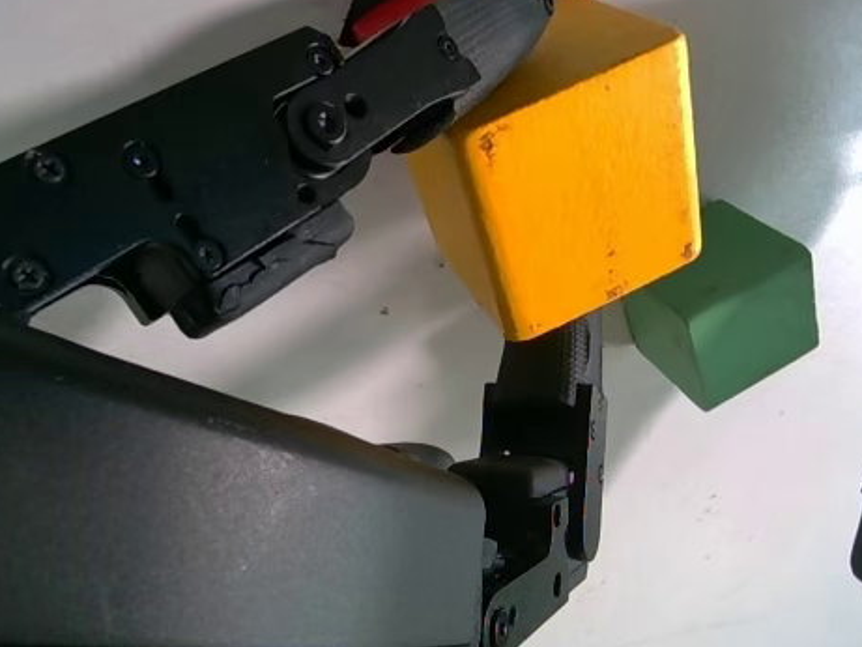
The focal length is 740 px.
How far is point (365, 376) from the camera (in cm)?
25.6
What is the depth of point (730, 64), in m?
0.241
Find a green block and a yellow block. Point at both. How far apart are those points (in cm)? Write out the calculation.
Green block: pixel (728, 318), depth ~ 23.3 cm
Yellow block: pixel (576, 163), depth ~ 12.5 cm
Gap across the image ~ 7.6 cm
Depth gap = 23.3 - 12.5 = 10.8 cm
Distance = sqrt(gap across the image**2 + depth gap**2) = sqrt(7.6**2 + 10.8**2) = 13.2 cm
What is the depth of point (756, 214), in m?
0.275
